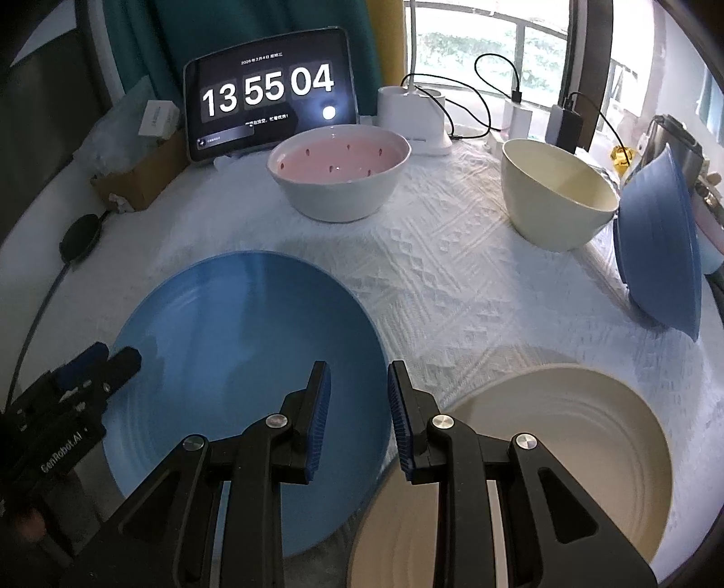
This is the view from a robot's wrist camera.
The distance from the camera to point x=406, y=61 is 11.6 inches.
The distance separating point x=542, y=163 and point x=526, y=313 is roughly 6.5 inches.
Of point x=526, y=313 and point x=542, y=163, the one with the larger depth is point x=542, y=163.
Point x=312, y=319 and point x=406, y=61 sit about 15.4 inches from each other.
The nearer to the camera, of point x=157, y=183 and point x=566, y=406, is point x=566, y=406.
Seen from the camera, point x=308, y=324 lies at a depth of 6.6 inches.
Point x=312, y=319 sits 6.6 inches from the camera.
